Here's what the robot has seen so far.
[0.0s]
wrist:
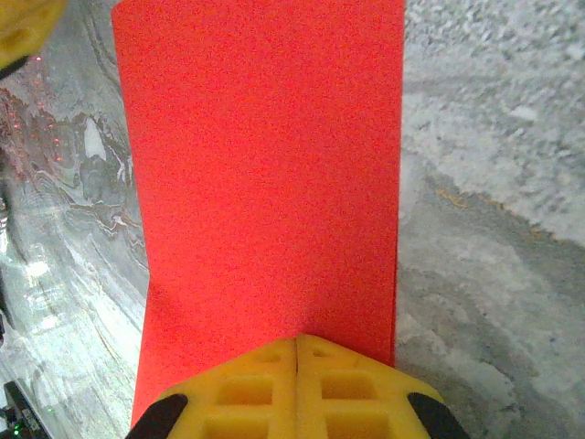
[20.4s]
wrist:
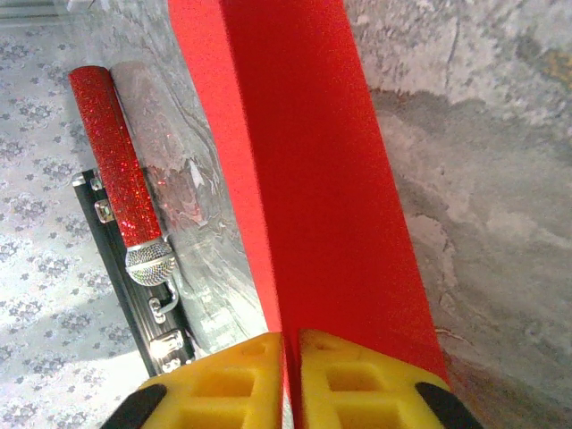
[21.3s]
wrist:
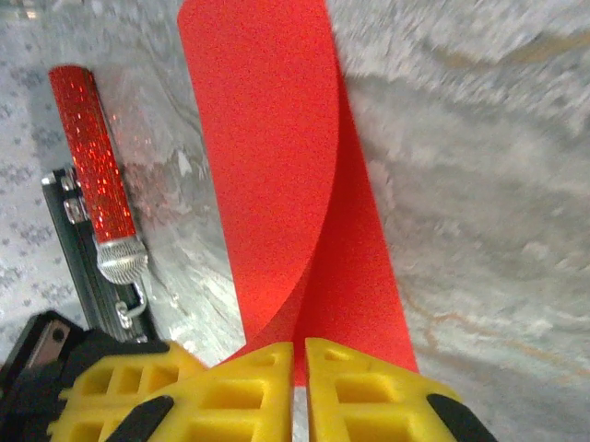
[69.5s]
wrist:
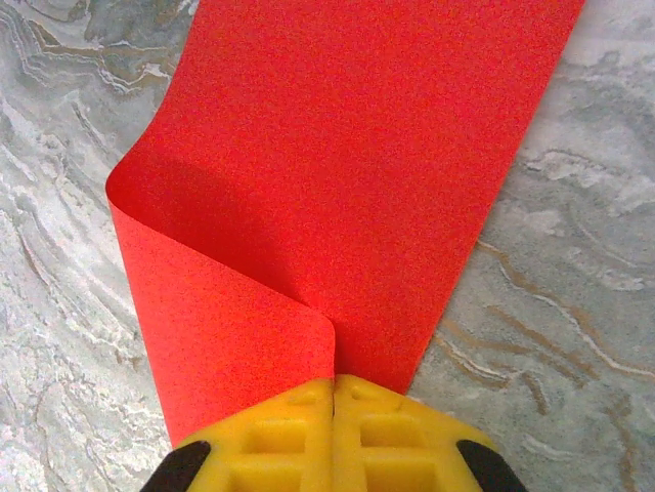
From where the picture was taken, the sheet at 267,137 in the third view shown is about 154 mm away.
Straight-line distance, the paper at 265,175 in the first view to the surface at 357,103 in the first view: 30 mm.
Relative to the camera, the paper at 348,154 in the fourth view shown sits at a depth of 94 mm.
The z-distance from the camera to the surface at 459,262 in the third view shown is 102 mm.
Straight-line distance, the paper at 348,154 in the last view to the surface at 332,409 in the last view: 56 mm.
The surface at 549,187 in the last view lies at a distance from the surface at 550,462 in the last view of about 55 mm.
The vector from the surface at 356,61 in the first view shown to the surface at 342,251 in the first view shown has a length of 40 mm.
